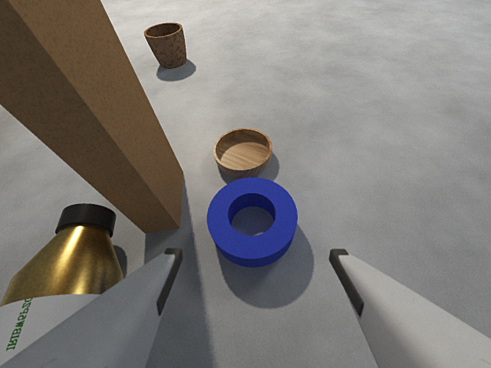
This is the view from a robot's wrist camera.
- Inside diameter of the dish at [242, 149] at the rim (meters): 0.048 metres
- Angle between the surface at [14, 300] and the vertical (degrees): 79°
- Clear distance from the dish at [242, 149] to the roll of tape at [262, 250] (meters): 0.014 metres
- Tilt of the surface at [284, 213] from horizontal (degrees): 0°
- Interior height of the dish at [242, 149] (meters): 0.009 metres
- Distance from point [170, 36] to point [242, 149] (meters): 0.198 metres
